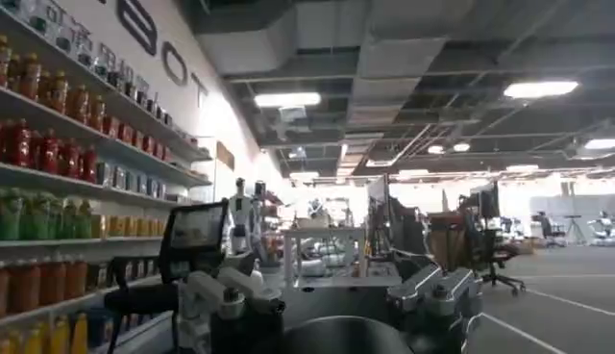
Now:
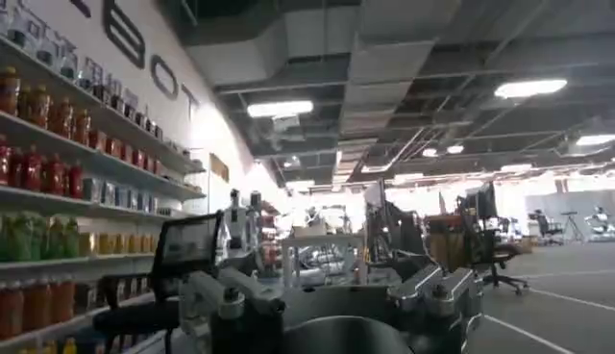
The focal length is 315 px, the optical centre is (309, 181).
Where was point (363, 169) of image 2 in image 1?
[368, 163]
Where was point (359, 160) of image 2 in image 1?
[365, 153]
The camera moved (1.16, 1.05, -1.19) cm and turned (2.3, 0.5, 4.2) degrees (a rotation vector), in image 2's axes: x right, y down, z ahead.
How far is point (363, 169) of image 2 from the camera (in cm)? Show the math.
Match in image 1: (368, 163)
Lens distortion: small
Without the rotation = (368, 163) rotated by (-2.3, -0.5, -4.2) degrees = (364, 172)
Parallax in y = 172 − 169 = 3 px, too small to triangulate
Depth by eye ≈ 367.7 cm
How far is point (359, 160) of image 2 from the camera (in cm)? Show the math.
Match in image 1: (365, 153)
Lens distortion: small
Without the rotation = (365, 153) rotated by (-2.3, -0.5, -4.2) degrees = (360, 162)
Parallax in y = 162 − 160 = 2 px, too small to triangulate
Depth by eye ≈ 367.9 cm
